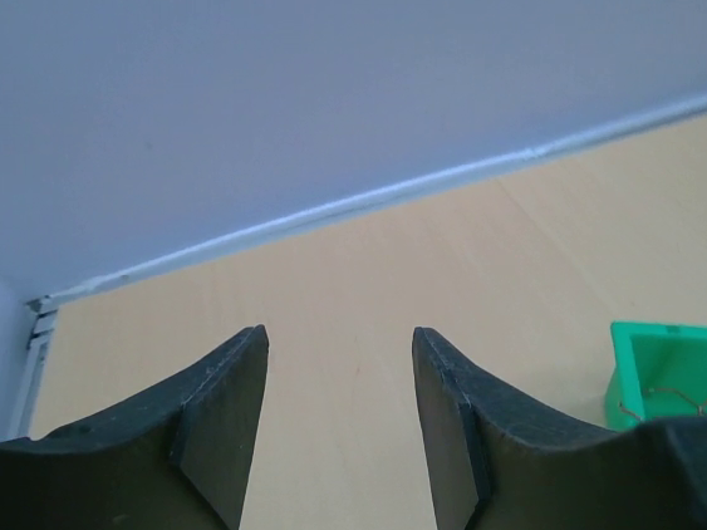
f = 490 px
Question: distance from camera to the surface at (x=134, y=309)? (Unit: cm) A rough figure will do.
Answer: 51

Question: Looking at this photo, is the surface at (x=453, y=55) or the surface at (x=284, y=465) farther from where the picture was taken?
Answer: surface at (x=453, y=55)

Question: The surface at (x=608, y=443) and the surface at (x=289, y=109): which one is nearer to the camera?
Answer: surface at (x=608, y=443)

